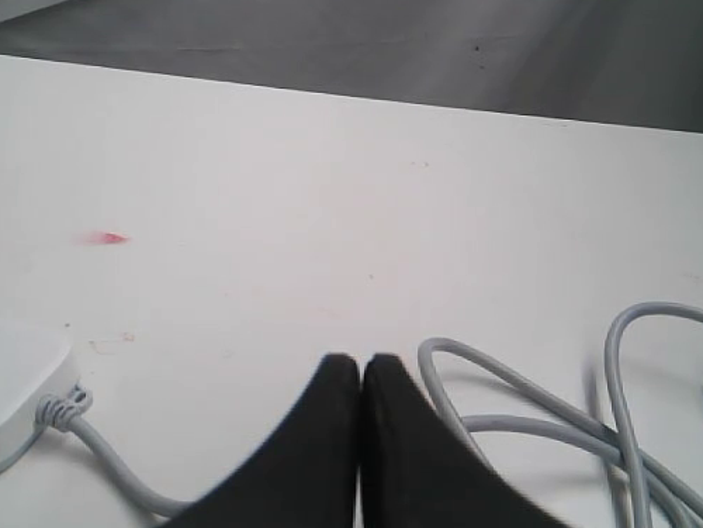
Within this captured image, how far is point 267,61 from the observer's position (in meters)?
1.221

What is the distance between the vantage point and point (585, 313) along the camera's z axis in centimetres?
42.8

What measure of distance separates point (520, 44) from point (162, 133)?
800mm

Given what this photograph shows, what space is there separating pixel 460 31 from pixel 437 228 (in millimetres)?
792

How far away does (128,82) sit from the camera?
662mm

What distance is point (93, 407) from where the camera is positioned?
1.119 ft

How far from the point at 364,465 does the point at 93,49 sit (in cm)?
127.6

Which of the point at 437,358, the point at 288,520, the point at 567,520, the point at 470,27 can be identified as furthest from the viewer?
the point at 470,27

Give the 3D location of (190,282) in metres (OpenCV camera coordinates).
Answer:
(-0.098, 0.011, 0.424)

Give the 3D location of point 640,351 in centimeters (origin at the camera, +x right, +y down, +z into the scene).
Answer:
(16.7, 5.0, 40.5)

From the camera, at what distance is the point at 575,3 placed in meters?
1.146

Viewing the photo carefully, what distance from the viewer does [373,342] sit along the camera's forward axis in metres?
0.393

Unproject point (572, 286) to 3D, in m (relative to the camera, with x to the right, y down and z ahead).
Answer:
(0.143, 0.014, 0.448)

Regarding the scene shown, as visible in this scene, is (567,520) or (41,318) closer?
(567,520)

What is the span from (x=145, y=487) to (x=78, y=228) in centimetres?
21.8

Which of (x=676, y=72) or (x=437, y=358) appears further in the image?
(x=676, y=72)

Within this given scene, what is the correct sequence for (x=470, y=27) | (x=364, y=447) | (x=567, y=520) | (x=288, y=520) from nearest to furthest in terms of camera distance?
1. (x=288, y=520)
2. (x=364, y=447)
3. (x=567, y=520)
4. (x=470, y=27)

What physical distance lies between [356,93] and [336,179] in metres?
0.750

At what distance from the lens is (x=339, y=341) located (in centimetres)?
39.2

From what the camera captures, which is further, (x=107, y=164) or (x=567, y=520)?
(x=107, y=164)

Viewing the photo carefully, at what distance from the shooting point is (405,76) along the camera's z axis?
1.228 meters

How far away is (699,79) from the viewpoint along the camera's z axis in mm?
1206

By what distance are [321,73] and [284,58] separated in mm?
70
